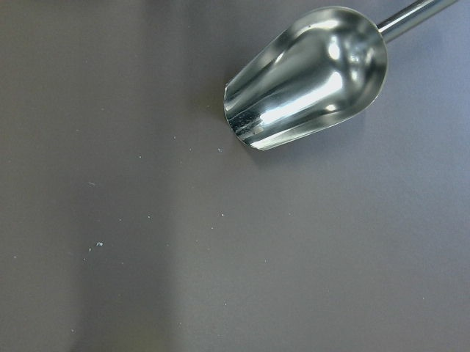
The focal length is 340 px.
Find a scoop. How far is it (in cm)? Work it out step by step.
Pixel: (308, 73)
Edge pixels: (304, 16), (372, 100)
Span in the image = √((372 - 304)² + (100 - 16)²) = 108 px
Physical span ≈ 9.4 cm
Depth = focal length × physical span / span in the image = 340 × 9.4 / 108 = 29.6 cm
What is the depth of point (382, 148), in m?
0.335
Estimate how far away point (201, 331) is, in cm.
32.7
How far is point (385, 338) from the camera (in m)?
0.337
